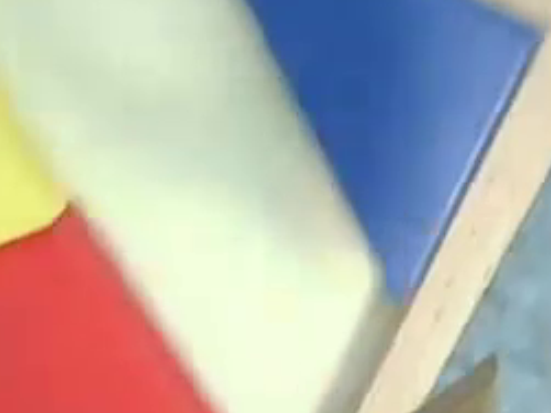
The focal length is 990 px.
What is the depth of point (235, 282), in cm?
15.7
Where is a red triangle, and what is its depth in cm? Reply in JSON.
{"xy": [20, 352], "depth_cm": 15.5}
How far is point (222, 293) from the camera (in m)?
0.158
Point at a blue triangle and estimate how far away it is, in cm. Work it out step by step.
Position in the image: (400, 67)
Endpoints: (294, 93), (477, 2)
Size in the image = sqrt((477 - 294)^2 + (93 - 2)^2) = 204 px
Physical size ≈ 2.7 cm
Depth = focal length * physical size / size in the image = 990 * 2.7 / 204 = 13.1 cm
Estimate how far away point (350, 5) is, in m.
0.129
